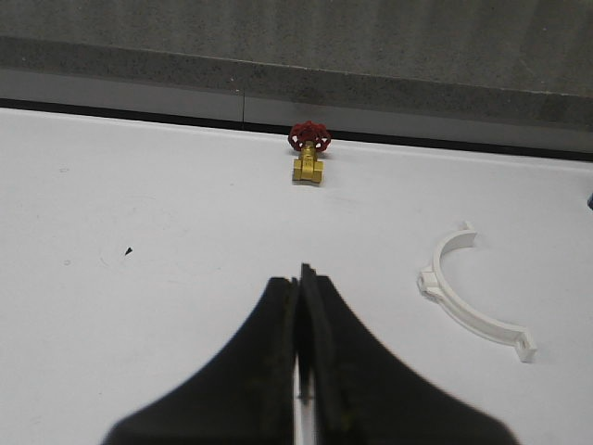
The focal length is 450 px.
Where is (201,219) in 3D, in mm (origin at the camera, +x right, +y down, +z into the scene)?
(-98, 18, 466)

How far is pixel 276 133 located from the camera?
60.6cm

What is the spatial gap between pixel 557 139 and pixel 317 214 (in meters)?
0.354

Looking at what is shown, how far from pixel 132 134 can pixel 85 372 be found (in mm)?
320

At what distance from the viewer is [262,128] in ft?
1.985

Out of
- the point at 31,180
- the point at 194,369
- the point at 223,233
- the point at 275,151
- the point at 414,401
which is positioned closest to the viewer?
the point at 414,401

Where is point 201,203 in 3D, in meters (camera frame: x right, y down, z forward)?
(-0.102, 0.002, 0.485)

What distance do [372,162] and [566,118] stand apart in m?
0.251

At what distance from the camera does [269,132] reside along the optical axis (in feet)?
1.993

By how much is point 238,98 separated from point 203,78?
49 millimetres

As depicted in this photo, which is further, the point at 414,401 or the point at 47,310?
the point at 47,310

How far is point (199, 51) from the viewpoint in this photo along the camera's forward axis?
1.788 feet

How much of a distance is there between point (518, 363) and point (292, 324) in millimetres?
344

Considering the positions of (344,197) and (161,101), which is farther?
(161,101)

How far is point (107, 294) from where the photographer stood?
38.4cm

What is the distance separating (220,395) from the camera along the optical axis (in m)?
0.067

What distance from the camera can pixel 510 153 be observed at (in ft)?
2.041

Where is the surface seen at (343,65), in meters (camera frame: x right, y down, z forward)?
(0.056, -0.167, 0.558)

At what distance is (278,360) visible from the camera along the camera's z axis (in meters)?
0.080

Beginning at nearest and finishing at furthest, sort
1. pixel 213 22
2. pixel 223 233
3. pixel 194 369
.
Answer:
pixel 194 369 → pixel 223 233 → pixel 213 22

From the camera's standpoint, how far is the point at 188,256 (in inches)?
16.76

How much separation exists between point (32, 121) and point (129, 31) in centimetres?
16.4
